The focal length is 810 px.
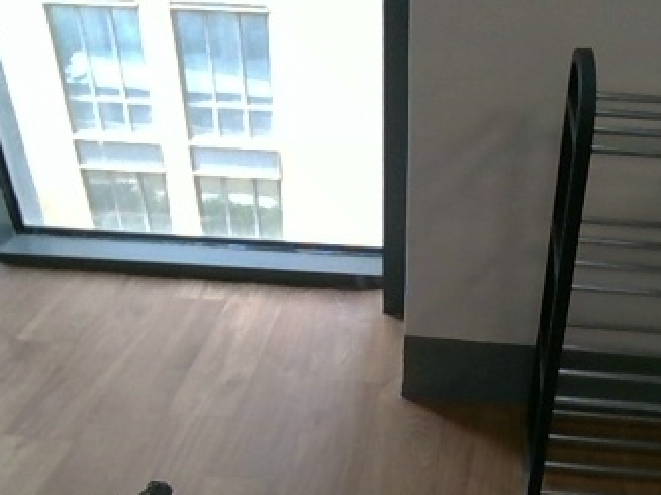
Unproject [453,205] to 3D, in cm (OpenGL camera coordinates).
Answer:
(15.6, 5.3, -102.0)

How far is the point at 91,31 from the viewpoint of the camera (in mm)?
1470

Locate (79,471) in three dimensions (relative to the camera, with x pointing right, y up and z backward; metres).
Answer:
(-0.323, -0.291, -1.060)

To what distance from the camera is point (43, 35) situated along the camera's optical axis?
1.492m

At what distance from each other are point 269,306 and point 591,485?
660mm

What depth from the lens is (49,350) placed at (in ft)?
4.363

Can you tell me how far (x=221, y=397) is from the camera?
3.891 feet

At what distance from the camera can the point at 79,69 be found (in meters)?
1.513

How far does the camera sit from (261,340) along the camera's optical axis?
1.325 meters

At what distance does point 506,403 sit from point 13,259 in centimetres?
100.0

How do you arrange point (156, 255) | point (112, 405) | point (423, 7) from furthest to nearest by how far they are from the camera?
point (156, 255), point (112, 405), point (423, 7)

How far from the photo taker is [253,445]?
108.4cm

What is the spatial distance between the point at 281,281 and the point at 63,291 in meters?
0.387

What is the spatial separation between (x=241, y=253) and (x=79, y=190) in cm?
34.0

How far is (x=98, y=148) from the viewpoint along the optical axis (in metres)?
1.583

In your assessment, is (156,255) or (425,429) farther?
(156,255)

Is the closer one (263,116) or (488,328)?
(488,328)

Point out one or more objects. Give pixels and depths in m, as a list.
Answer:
- rack (560, 251): 0.760 m
